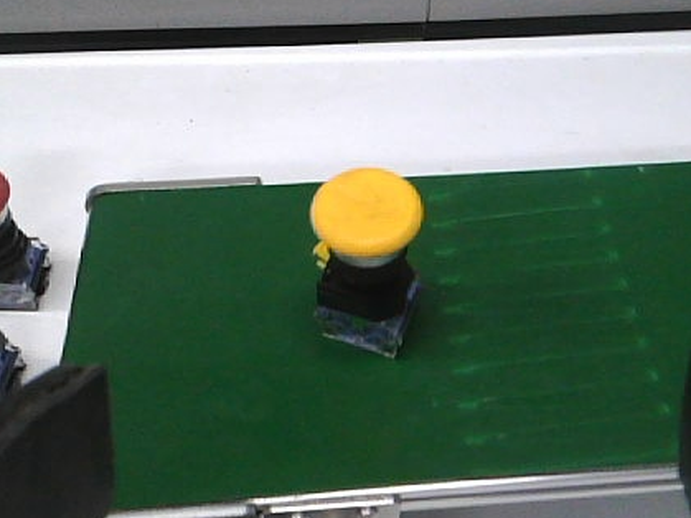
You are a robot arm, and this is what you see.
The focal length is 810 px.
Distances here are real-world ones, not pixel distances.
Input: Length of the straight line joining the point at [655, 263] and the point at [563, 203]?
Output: Roughly 0.048 m.
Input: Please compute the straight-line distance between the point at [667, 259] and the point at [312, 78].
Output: Roughly 0.264 m.
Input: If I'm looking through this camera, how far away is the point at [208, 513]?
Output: Roughly 0.287 m.
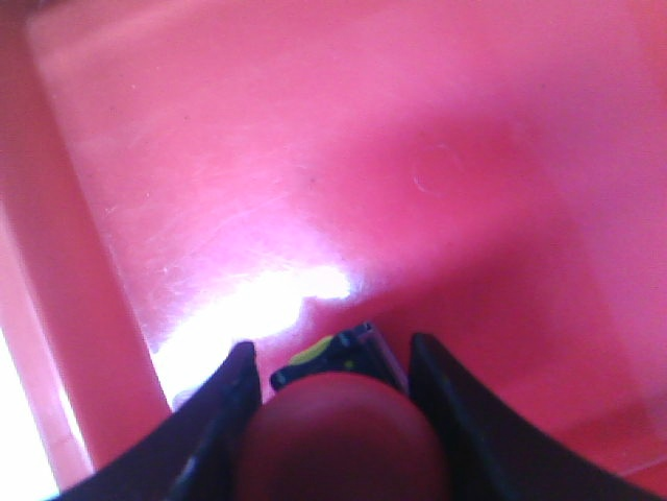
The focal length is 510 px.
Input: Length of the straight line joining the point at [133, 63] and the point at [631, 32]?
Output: Roughly 0.161 m.
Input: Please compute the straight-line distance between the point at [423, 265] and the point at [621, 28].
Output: Roughly 0.096 m.
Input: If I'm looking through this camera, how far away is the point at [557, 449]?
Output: Roughly 0.070 m.
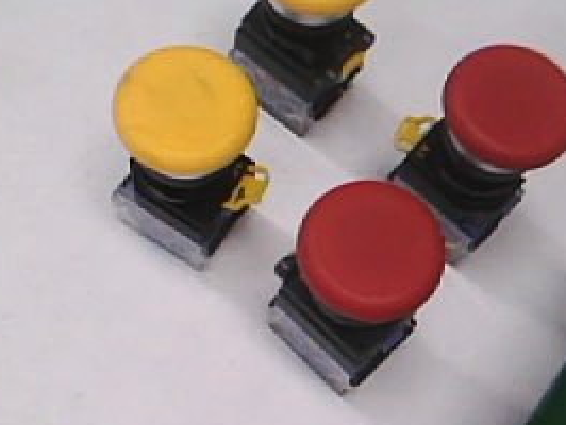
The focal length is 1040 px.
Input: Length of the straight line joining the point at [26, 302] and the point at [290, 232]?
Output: Roughly 0.086 m.
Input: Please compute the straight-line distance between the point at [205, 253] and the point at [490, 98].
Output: Roughly 0.097 m.
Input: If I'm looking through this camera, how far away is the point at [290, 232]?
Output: Roughly 0.341 m.
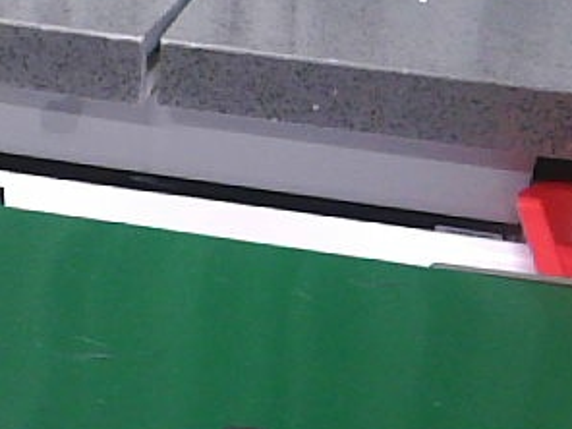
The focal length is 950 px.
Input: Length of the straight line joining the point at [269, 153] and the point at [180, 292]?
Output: Roughly 0.230 m.
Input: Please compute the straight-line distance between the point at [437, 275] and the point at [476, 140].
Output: Roughly 0.173 m.
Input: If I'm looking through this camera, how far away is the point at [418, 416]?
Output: Roughly 0.296 m.
